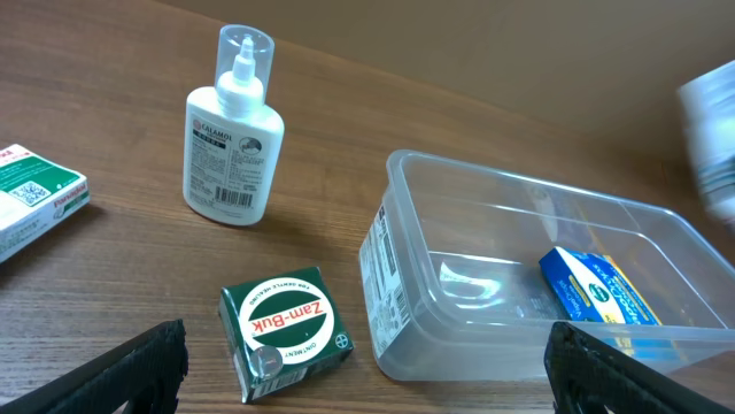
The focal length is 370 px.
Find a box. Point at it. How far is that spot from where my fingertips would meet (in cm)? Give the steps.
Where the fingertips would meet: pixel (365, 340), depth ≈ 9.5 cm
Box: pixel (289, 340), depth ≈ 21.0 cm
Forward = object depth - fingertip depth = 21.0 - 9.5 = 11.5 cm
Right of the fingertips ≈ -4.4 cm
Down from the fingertips ≈ 4.1 cm
Straight-line distance = sqrt(forward^2 + right^2 + down^2) = sqrt(11.5^2 + (-4.4)^2 + 4.1^2) = 13.0 cm
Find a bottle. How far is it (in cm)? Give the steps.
Position in the image: (233, 124)
Edges: (186, 123), (283, 127)
Size in the image = sqrt((283 - 186)^2 + (127 - 123)^2) = 97 px
Physical size ≈ 6.0 cm
Depth = focal length * physical size / size in the image = 370 * 6.0 / 97 = 22.9 cm
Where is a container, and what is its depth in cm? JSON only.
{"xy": [455, 337], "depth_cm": 19.4}
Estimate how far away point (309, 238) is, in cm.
30.4
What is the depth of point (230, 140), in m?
0.231
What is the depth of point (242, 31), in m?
0.217
